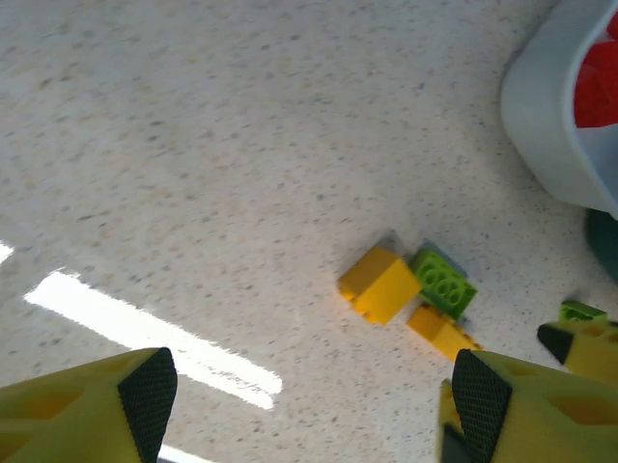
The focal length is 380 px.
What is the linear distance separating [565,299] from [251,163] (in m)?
0.339

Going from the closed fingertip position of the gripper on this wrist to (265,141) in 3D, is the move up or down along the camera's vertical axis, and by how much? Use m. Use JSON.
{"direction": "up", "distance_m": 0.088}

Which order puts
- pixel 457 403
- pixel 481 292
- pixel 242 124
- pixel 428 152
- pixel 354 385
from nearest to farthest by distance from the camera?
pixel 457 403 → pixel 242 124 → pixel 428 152 → pixel 354 385 → pixel 481 292

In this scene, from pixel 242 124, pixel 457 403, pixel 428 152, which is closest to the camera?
pixel 457 403

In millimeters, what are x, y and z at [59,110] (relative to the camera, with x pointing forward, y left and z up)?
(185, 124, 60)

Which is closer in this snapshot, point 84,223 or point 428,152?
point 84,223

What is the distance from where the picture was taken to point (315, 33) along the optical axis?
0.223 m

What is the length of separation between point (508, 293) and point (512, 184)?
0.324ft

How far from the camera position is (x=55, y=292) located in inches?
7.93

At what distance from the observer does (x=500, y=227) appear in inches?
12.36

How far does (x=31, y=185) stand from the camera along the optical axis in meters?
0.187

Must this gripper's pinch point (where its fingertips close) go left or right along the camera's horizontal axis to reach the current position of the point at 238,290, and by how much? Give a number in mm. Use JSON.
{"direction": "left", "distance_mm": 46}

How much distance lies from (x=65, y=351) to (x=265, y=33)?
0.213 metres

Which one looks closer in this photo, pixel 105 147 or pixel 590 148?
pixel 105 147

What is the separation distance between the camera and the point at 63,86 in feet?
0.602

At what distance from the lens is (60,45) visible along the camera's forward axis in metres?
0.180

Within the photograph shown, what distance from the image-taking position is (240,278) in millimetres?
239

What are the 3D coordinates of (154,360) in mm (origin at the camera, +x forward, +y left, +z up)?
(83, 34, -29)

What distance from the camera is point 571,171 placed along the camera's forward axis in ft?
0.842

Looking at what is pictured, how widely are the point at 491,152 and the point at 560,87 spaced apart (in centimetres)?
7.5

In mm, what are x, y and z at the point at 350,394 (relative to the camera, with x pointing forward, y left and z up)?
(292, -32, -127)

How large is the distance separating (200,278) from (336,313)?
0.329ft

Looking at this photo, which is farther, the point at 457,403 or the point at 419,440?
the point at 419,440

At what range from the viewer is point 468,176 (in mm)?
290

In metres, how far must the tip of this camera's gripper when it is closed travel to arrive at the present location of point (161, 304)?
0.158

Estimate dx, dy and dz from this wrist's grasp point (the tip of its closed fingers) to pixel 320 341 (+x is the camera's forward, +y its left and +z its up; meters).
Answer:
(0.178, -0.007, -0.046)

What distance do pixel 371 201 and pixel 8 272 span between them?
0.215m
